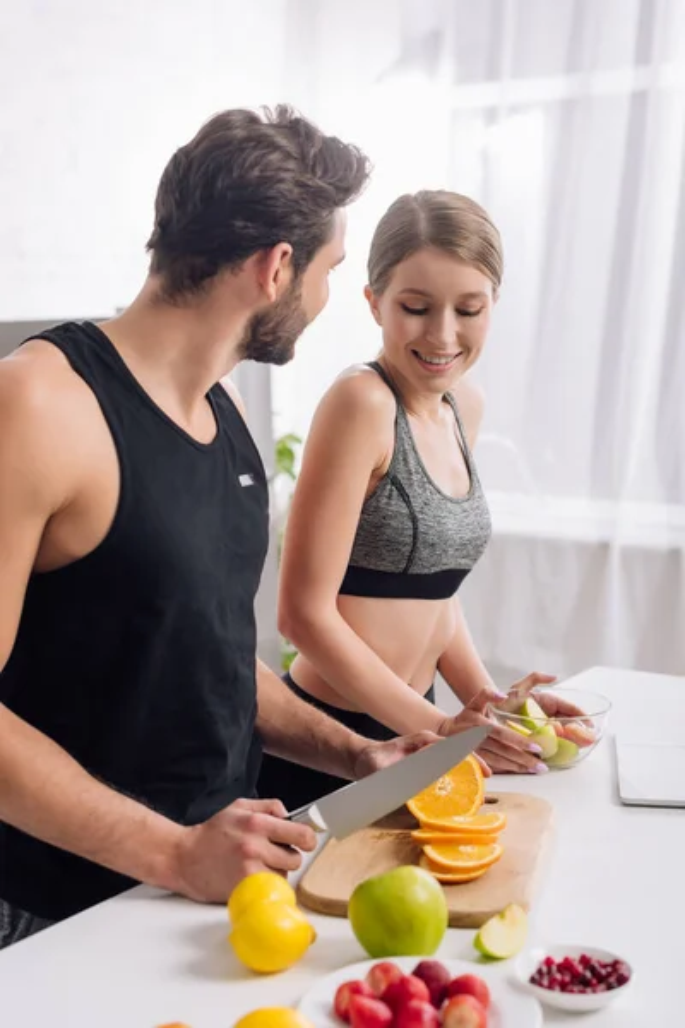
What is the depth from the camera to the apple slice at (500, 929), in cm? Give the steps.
Edges: (508, 906), (508, 959)
Actual size parallel to the image plane ≈ 4.7 cm
Apparent size = 959 - 906 = 53 px
Focal length ≈ 1280 px
Distance = focal length * actual size / apparent size = 1280 * 4.7 / 53 = 113.5 cm
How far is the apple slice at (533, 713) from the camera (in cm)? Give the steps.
Edges: (527, 697), (546, 726)
Actual size parallel to the image plane ≈ 4.5 cm
Apparent size = sqrt((546 - 527)^2 + (726 - 697)^2) = 35 px
Distance = focal length * actual size / apparent size = 1280 * 4.5 / 35 = 164.6 cm
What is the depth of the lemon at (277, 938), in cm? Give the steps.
Edges: (229, 937), (315, 937)
Actual size parallel to the image plane ≈ 7.4 cm
Apparent size = 315 - 229 = 86 px
Distance = focal length * actual size / apparent size = 1280 * 7.4 / 86 = 110.1 cm
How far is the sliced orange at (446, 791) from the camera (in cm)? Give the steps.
Edges: (414, 818), (482, 766)
Actual size parallel to the image plane ≈ 9.6 cm
Apparent size = sqrt((482 - 414)^2 + (818 - 766)^2) = 86 px
Distance = focal length * actual size / apparent size = 1280 * 9.6 / 86 = 142.9 cm
